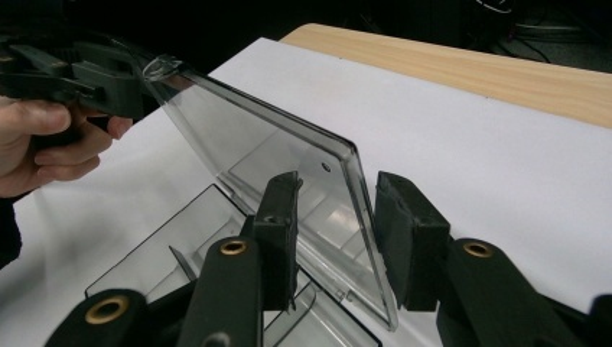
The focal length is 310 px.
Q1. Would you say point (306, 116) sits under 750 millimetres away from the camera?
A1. Yes

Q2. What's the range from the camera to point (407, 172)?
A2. 26.6 centimetres.

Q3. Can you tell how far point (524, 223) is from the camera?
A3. Its depth is about 20.8 centimetres.

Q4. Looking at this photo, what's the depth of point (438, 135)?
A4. Approximately 28.3 centimetres.

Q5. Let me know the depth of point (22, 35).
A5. Point (22, 35) sits about 19.7 centimetres away.

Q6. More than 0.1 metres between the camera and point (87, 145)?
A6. Yes

